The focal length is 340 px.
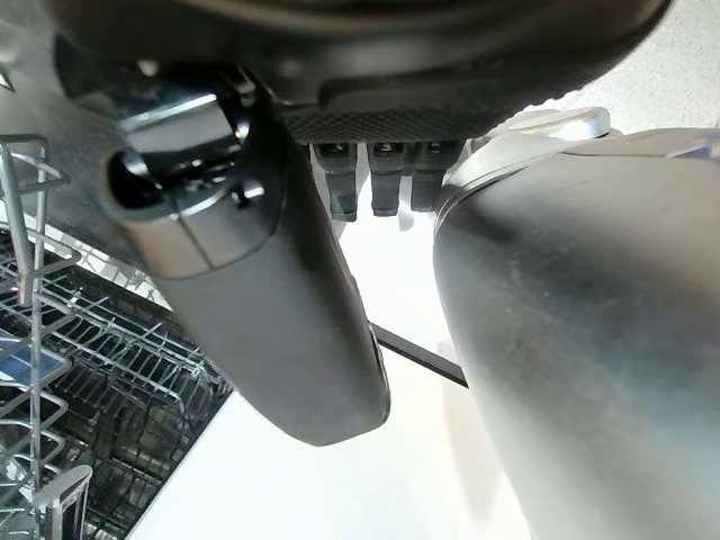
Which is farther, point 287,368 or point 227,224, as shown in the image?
point 287,368

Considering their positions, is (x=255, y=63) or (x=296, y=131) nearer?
(x=255, y=63)

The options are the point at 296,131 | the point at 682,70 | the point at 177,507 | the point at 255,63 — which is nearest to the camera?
the point at 255,63

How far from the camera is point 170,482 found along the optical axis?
1.264 ft

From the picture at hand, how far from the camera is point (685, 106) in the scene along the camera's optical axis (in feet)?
1.760

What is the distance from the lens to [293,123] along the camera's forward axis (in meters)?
0.063

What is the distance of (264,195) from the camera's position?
0.047 meters

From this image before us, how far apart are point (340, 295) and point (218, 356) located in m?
0.025

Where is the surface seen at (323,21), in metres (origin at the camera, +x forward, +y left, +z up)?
(0.040, 0.004, 0.031)

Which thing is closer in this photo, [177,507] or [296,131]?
[296,131]

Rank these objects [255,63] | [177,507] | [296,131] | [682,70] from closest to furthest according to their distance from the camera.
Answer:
[255,63]
[296,131]
[177,507]
[682,70]

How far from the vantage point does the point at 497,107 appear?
60mm

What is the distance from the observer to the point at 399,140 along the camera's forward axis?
7.2 cm

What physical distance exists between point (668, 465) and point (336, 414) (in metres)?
0.060

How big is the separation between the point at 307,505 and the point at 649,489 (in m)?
0.452

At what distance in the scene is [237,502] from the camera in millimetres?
388

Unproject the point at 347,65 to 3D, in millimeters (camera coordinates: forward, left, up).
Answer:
(46, 2, 30)

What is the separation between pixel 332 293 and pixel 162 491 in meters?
0.439

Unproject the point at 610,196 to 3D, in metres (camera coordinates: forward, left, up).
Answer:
(0.076, -0.056, 0.019)

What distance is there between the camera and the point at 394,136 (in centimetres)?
7.1

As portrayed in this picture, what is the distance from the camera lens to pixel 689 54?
506 mm

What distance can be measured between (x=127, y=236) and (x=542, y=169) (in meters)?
0.106

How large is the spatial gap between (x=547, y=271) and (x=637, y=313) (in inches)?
0.76
